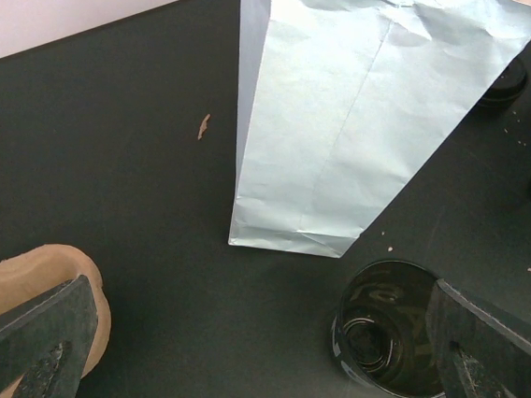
> Would the NumPy slice img[:, :img.shape[1] // 2] include the black cup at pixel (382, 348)?
no
> Suppose a check flags an error unless the black cup sits left of the gripper from the camera's view. Would the check pass?
no
